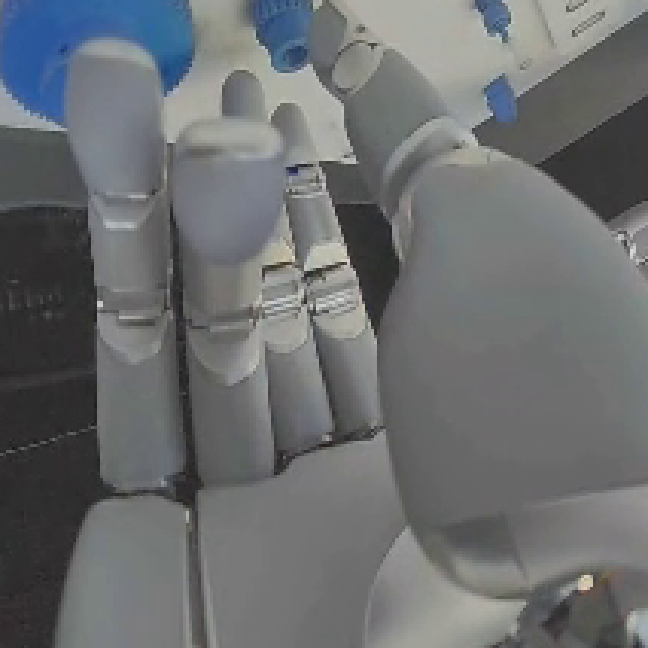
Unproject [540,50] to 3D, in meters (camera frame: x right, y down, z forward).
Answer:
(0.153, -0.154, 0.237)

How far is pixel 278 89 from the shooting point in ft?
0.602

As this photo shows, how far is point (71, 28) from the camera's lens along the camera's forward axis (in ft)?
0.296

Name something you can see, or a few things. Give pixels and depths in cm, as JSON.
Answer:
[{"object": "small blue gear", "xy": [278, 13], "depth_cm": 12.0}, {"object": "large blue gear", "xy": [95, 13], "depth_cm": 9.1}]

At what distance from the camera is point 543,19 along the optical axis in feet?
0.651

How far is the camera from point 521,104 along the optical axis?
0.336m

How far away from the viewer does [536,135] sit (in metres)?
0.467

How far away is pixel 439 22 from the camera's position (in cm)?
17.7

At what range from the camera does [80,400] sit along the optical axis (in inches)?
26.99

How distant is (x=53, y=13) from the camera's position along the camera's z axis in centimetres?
8.6

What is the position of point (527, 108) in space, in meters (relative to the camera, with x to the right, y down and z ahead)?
(0.202, -0.169, 0.350)
